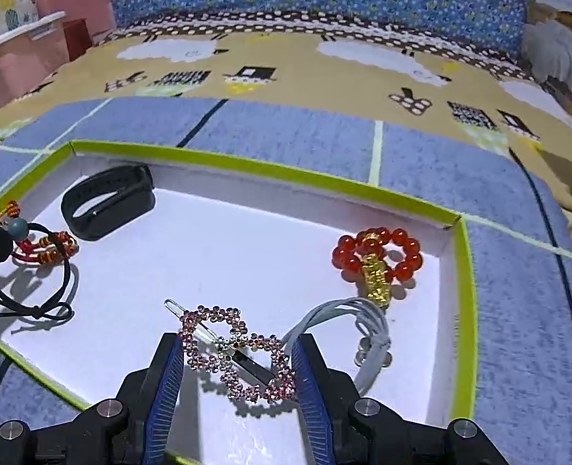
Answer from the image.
(1) depth from camera for the spot at pixel x=400, y=34
Solution: about 995 mm
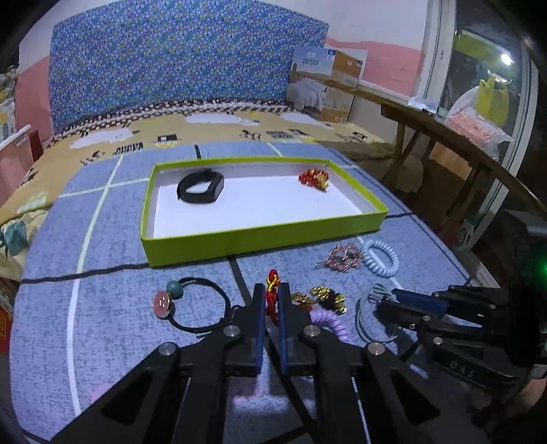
(2) depth from camera for the spot at pixel x=193, y=170
Solution: about 267 mm
